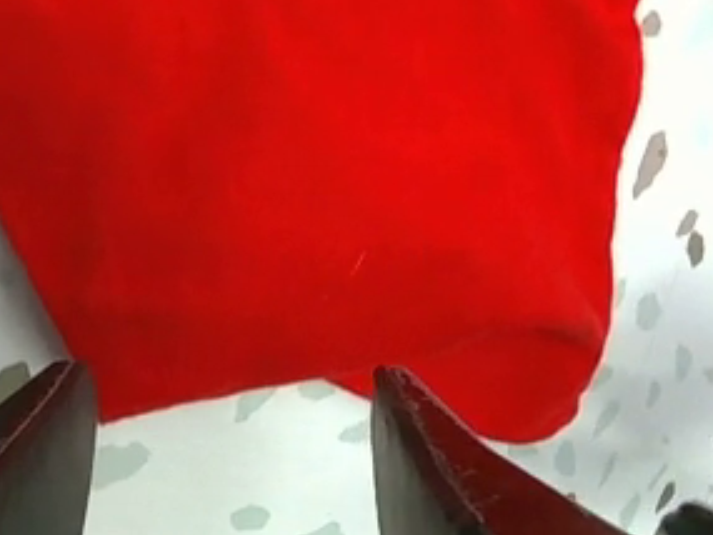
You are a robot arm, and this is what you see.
How far back from the lens is pixel (271, 416)? -> 9.0 inches
Which is closer: pixel (28, 516), pixel (541, 91)? -> Pixel (28, 516)
Pixel (531, 83): more than 20 inches from the lens or not? Reply YES or NO. -> NO
